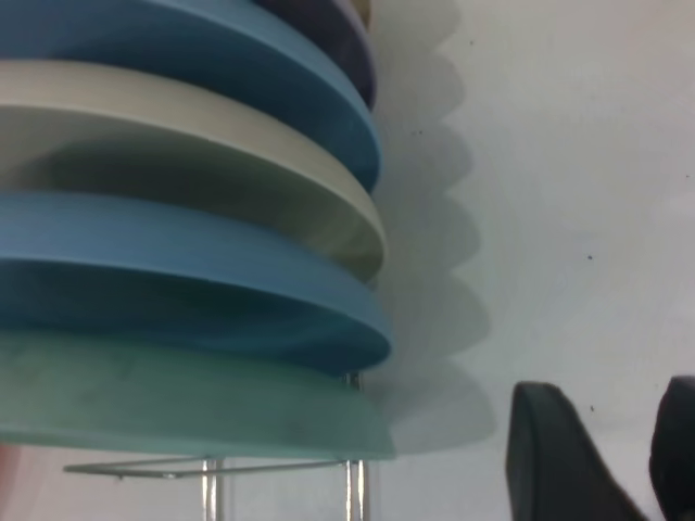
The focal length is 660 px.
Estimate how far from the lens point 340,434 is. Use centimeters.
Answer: 19.2 centimeters
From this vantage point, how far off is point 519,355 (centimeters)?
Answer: 28.0 centimeters
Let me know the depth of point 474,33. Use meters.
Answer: 0.326 meters
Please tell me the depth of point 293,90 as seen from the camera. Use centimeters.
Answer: 22.1 centimeters
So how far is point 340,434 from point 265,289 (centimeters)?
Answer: 5.0 centimeters
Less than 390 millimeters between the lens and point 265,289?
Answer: yes
